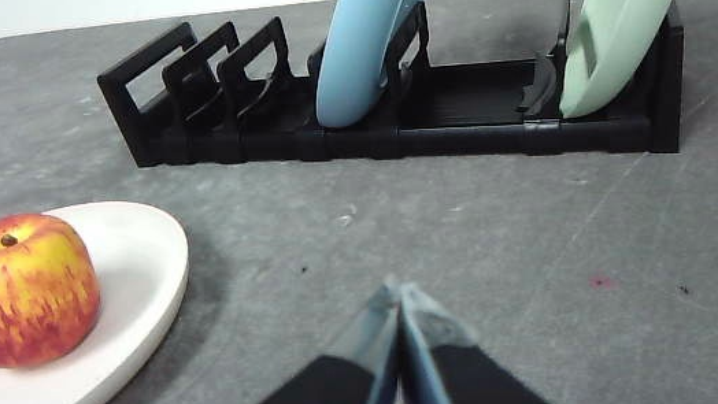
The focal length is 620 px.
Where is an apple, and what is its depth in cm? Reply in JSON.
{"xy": [26, 300], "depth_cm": 29.0}
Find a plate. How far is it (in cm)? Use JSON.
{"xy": [136, 243], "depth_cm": 38.3}
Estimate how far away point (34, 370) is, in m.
0.318
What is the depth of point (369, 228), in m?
0.373
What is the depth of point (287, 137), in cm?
45.2
